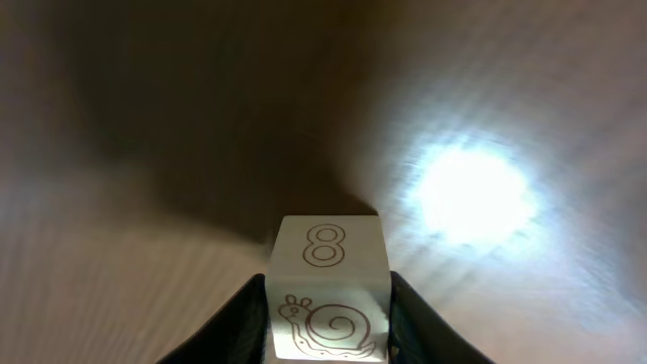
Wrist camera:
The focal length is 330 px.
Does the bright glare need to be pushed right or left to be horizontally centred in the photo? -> Left
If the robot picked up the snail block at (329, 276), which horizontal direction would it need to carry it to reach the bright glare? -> Right
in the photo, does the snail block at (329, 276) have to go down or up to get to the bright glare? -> Up
